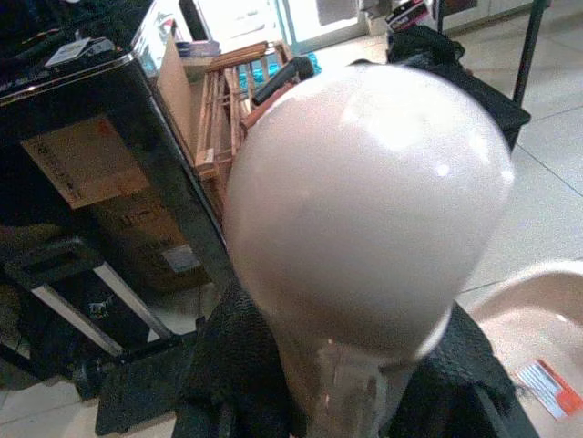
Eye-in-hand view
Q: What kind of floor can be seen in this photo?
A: The floor is covered in pale, shiny tiles.
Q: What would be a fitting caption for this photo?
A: A large, pale light bulb held up close to the camera in a cluttered room.
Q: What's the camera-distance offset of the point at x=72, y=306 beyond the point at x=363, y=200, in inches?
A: 28.5 inches
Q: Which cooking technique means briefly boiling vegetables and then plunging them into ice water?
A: Blanching
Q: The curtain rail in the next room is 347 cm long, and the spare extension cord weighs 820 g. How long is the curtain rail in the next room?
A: 347 cm
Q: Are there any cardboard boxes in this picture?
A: Yes, on the left.
